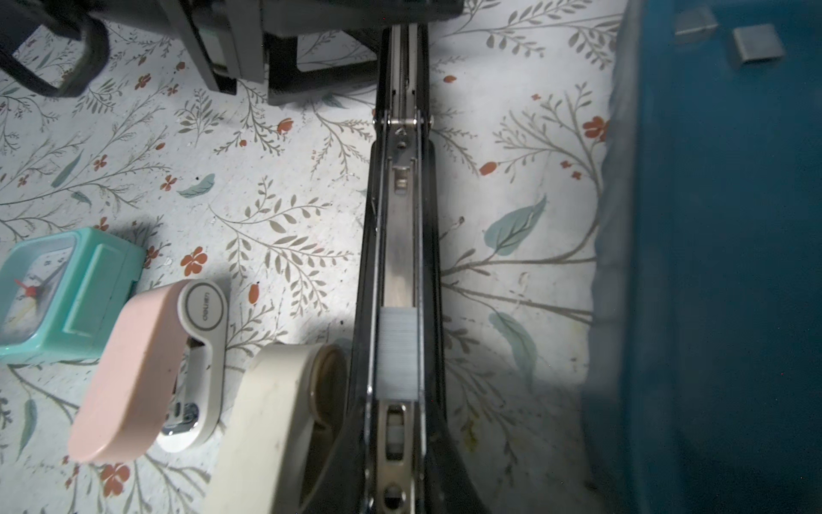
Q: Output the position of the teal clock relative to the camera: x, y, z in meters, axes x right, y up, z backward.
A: [-0.164, -0.018, -0.140]
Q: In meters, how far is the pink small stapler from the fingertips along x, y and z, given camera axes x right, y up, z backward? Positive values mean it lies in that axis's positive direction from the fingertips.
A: [-0.091, 0.010, -0.011]
